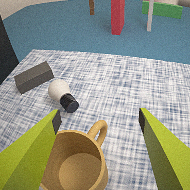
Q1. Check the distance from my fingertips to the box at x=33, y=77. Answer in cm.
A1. around 21.4 cm

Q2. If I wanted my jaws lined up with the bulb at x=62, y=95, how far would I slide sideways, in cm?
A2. left by 6.7 cm

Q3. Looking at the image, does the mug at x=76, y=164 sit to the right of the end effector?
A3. no

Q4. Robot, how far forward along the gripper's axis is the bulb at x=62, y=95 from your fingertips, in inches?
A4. around 3.8 in

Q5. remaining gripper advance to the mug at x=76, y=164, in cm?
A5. around 1.1 cm

